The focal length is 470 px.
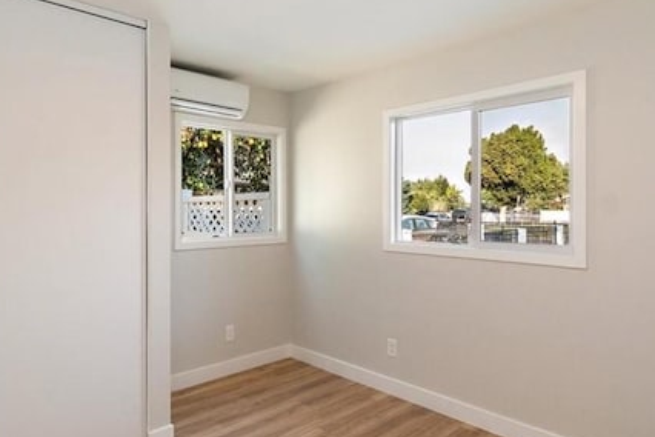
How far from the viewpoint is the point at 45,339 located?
2.20m

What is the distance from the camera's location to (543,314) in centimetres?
272

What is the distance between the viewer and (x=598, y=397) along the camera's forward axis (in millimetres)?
2531

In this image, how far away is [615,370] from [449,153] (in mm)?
1540

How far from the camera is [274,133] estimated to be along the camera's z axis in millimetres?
4077

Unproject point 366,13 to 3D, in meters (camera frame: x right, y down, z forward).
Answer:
(0.21, -1.10, 2.43)

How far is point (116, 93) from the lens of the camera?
237 centimetres

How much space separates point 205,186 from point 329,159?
1.04m

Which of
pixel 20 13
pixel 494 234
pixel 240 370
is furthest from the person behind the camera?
pixel 240 370

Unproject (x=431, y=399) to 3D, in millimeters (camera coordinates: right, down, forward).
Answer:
(679, 1190, 3243)

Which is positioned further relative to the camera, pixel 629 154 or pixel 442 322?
pixel 442 322

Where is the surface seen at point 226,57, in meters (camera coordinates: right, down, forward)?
(-0.71, -1.13, 3.15)

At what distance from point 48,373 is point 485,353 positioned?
2420 millimetres

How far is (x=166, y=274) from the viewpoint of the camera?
263 cm

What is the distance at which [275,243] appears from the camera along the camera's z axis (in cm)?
413

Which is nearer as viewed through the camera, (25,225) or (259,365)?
(25,225)

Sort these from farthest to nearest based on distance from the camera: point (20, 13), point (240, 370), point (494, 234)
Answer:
point (240, 370)
point (494, 234)
point (20, 13)

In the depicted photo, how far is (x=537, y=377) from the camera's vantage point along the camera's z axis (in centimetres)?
276

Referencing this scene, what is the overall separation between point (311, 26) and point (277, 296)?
2.38 metres

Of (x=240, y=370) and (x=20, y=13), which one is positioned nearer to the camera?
(x=20, y=13)

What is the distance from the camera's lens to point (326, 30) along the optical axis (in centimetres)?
265

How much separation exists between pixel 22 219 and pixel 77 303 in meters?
0.49

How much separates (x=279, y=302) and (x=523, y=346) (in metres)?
2.06
